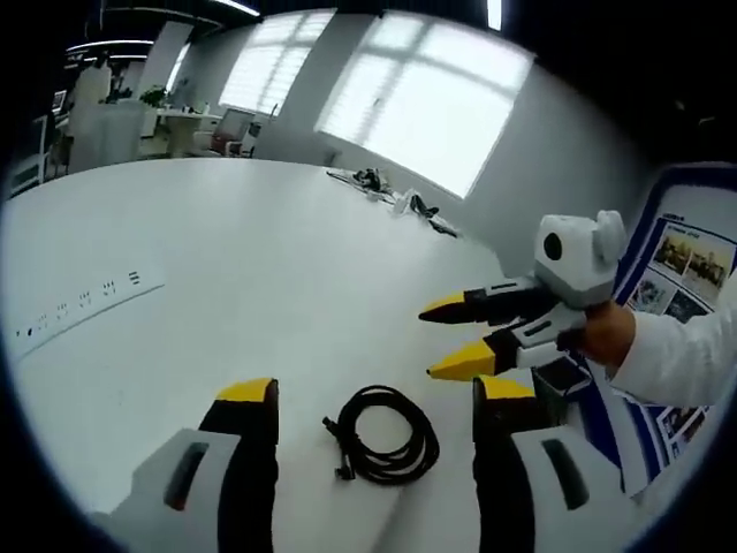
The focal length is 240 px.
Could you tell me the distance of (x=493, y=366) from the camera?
5.56 inches

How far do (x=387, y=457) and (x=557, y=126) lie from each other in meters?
2.477

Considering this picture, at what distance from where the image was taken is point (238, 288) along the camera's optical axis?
28.3cm

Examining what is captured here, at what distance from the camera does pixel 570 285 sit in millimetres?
141

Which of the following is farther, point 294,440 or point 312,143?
point 312,143

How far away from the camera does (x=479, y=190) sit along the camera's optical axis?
186.3 cm

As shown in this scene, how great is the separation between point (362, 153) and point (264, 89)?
6.435 feet

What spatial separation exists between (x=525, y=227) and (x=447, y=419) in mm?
2034

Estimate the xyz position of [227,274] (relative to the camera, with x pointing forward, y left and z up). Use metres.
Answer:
(0.292, 0.206, -0.001)

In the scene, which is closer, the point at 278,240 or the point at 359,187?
the point at 278,240

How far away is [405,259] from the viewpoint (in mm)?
627

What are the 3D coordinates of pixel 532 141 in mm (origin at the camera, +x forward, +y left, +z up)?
(1533, -1347, 1142)

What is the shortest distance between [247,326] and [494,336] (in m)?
0.248

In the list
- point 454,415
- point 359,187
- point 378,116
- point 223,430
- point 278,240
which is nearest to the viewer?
point 223,430

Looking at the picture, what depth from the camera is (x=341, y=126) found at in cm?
218.5

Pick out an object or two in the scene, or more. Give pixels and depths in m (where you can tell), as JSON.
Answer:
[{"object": "blue poster board", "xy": [679, 271]}, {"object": "marked strip", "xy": [81, 307]}, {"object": "coiled black cable", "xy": [387, 433]}, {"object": "white table", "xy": [230, 265], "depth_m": 0.309}]

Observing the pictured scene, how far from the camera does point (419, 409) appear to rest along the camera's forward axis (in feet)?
0.780

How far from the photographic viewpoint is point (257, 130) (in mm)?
2161
